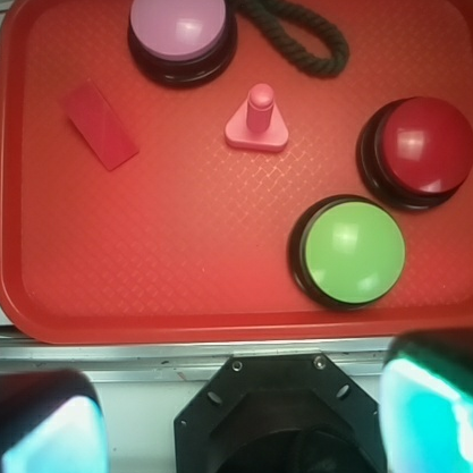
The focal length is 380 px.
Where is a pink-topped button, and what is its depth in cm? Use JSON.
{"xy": [179, 25], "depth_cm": 26.1}
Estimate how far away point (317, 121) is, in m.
0.30
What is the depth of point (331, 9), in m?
0.30
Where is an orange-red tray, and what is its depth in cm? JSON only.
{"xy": [186, 287], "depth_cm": 29.3}
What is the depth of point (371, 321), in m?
0.28
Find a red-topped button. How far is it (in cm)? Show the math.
Location: (424, 145)
Edges: (425, 98), (425, 200)
Apparent size = 200 − 98 = 102 px
Physical size ≈ 7.4 cm
Distance = focal length × physical size ÷ apparent size = 380 × 7.4 ÷ 102 = 27.6 cm
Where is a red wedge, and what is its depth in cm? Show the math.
Location: (99, 126)
Edges: (74, 91), (125, 161)
Apparent size = √((125 − 74)² + (161 − 91)²) = 87 px
Physical size ≈ 6.6 cm
Distance = focal length × physical size ÷ apparent size = 380 × 6.6 ÷ 87 = 28.8 cm
